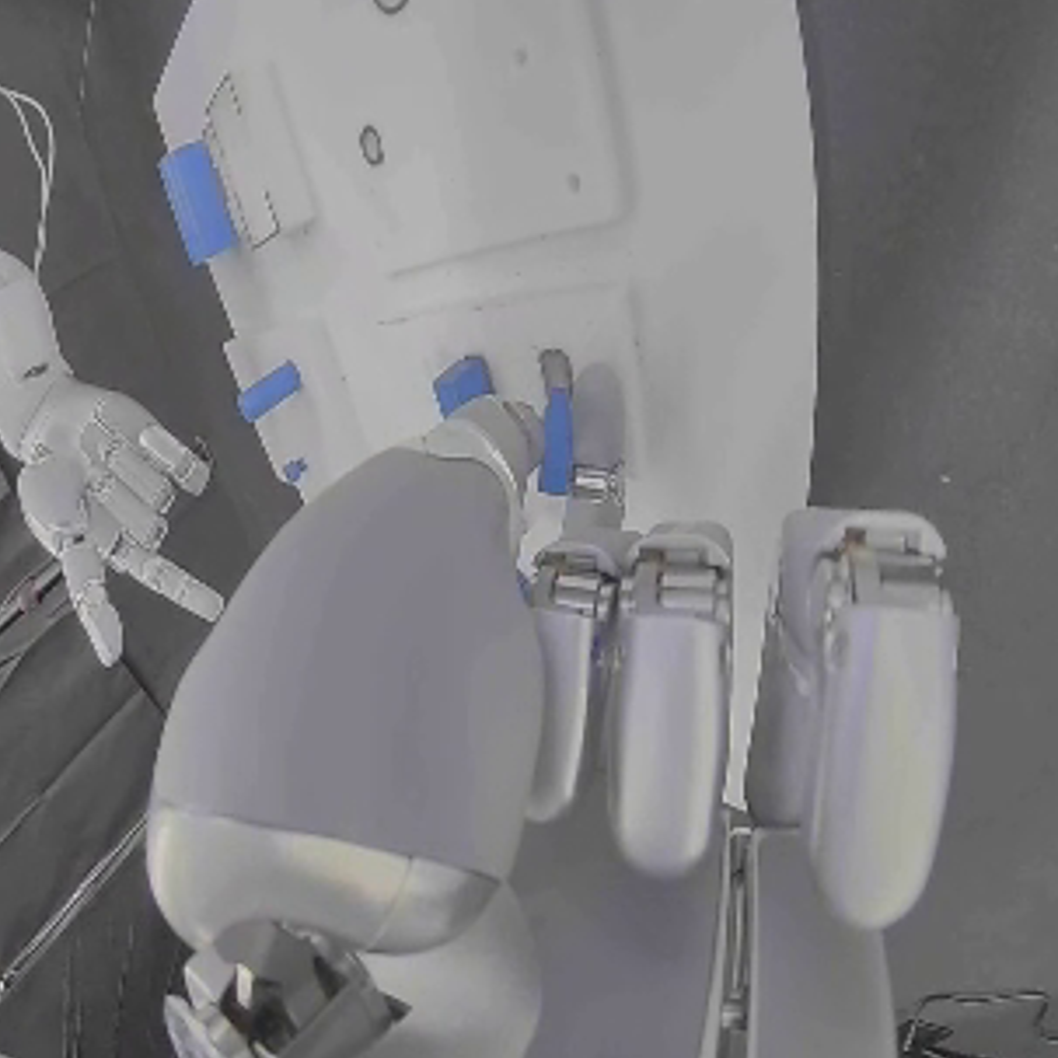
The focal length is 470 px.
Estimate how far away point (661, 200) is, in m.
0.111
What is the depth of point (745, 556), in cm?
14.2
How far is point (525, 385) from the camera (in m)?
0.164
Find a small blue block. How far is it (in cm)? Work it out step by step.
Position in the image: (190, 179)
Edges: (179, 147), (216, 256)
Size in pixels = √((216 − 179)² + (256 − 147)²) = 115 px
Physical size ≈ 6.2 cm
Depth = focal length × physical size ÷ size in pixels = 470 × 6.2 ÷ 115 = 25.3 cm
